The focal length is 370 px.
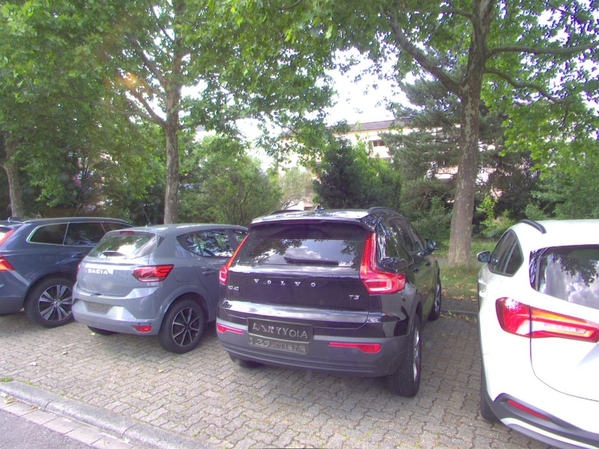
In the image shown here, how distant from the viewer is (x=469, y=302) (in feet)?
21.3

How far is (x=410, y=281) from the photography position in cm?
312

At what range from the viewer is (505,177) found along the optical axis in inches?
1120

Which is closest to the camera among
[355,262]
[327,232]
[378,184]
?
[355,262]

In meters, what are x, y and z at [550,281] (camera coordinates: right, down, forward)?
(1.48, 0.33, 2.20)

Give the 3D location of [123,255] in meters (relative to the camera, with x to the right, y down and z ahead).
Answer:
(-2.07, 0.35, 4.27)

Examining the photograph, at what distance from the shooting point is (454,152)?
22146mm

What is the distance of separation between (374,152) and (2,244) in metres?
16.3

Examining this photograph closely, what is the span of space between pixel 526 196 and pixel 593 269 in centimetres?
2443

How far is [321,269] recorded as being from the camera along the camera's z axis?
2.84 m

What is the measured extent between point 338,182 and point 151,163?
34.7ft

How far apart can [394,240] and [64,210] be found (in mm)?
28390

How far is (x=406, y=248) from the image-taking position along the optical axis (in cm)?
366

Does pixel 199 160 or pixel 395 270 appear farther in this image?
pixel 199 160

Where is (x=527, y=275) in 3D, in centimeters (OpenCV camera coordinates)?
(145, 31, 236)

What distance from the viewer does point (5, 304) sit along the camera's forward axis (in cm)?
506

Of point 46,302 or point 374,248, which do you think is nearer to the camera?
point 374,248

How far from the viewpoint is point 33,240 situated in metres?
5.54

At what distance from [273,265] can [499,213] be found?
2887 centimetres

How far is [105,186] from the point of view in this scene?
27.2 metres

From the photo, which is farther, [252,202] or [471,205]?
[252,202]

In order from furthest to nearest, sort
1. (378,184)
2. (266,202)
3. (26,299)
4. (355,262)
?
(266,202)
(378,184)
(26,299)
(355,262)

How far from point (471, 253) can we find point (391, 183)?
7.71m
